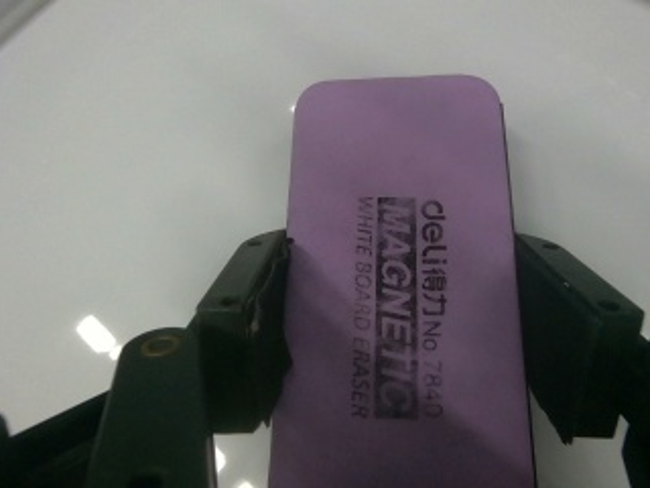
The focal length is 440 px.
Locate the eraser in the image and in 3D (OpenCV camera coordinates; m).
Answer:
(401,253), at (0.015, 0.002, 0.084)

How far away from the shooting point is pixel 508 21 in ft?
0.465

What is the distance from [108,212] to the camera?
0.473 feet

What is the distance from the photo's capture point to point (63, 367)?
0.132 meters

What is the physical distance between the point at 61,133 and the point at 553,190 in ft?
0.529

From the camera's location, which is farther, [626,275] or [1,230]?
[1,230]

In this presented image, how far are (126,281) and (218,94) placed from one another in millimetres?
68

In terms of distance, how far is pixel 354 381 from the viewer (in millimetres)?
80

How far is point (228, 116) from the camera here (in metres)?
0.148

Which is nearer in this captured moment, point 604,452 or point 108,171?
point 604,452

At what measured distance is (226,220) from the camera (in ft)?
0.449

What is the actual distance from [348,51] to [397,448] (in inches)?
4.87

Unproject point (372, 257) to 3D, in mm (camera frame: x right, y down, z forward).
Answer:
(9, 3, 85)

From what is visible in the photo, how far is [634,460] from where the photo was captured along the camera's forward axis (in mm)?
63

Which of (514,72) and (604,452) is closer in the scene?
(604,452)

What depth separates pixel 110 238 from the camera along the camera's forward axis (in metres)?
0.141

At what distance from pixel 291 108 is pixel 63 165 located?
7.9 centimetres

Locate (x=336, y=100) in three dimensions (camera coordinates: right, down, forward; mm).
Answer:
(3, -31, 95)
